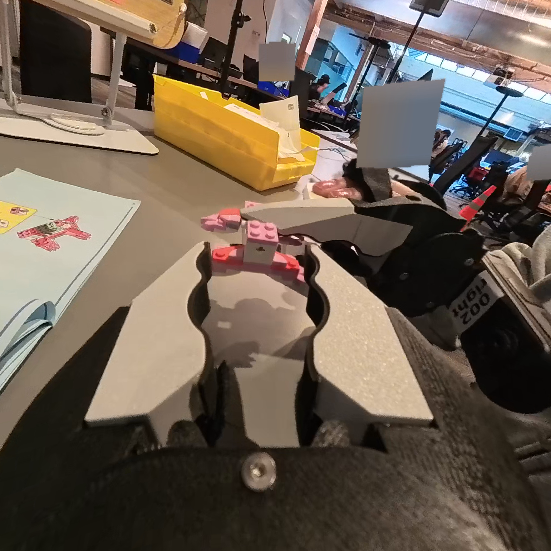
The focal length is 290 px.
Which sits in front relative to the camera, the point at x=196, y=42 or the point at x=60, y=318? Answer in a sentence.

Between the point at x=196, y=42 and the point at x=60, y=318, the lens is nearest to the point at x=60, y=318.

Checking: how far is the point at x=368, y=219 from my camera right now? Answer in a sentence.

The scene depth at the point at x=368, y=219 is 169 mm.

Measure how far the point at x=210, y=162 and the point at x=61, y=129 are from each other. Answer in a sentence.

The segment joining the point at x=210, y=162 and the point at x=61, y=129 has a length of 232 mm.

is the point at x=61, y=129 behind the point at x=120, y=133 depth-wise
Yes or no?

no

